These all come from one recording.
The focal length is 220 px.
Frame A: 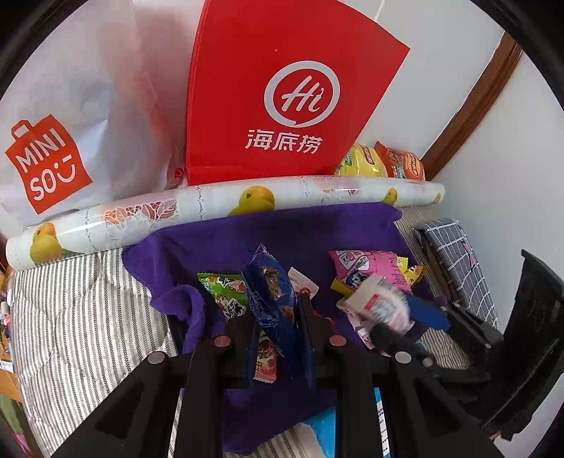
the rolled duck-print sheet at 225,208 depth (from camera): 21.3 centimeters
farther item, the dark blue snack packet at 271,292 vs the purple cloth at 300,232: The purple cloth
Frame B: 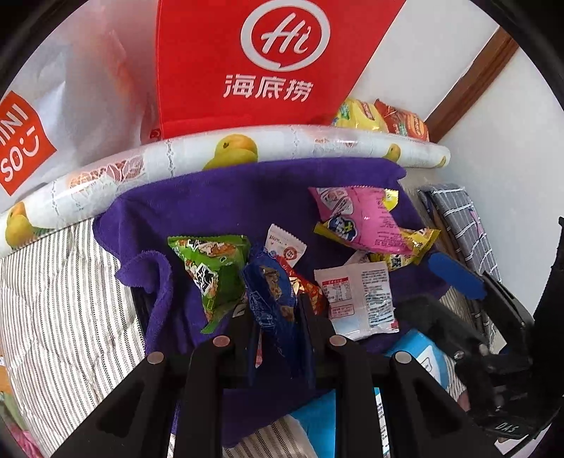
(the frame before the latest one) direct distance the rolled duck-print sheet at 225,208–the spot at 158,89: 20.0 centimeters
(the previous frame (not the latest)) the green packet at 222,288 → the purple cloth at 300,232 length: 13.0 centimeters
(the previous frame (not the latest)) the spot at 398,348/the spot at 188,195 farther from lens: The spot at 188,195
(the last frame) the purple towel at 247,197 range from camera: 20.8 centimeters
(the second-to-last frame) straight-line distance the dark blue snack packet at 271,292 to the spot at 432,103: 59.5 centimeters
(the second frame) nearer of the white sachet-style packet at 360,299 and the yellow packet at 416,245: The white sachet-style packet
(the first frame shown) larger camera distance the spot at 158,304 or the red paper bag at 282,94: The red paper bag at 282,94
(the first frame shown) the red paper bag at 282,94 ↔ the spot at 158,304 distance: 22.3 centimeters
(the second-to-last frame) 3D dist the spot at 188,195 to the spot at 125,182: 7.2 centimeters
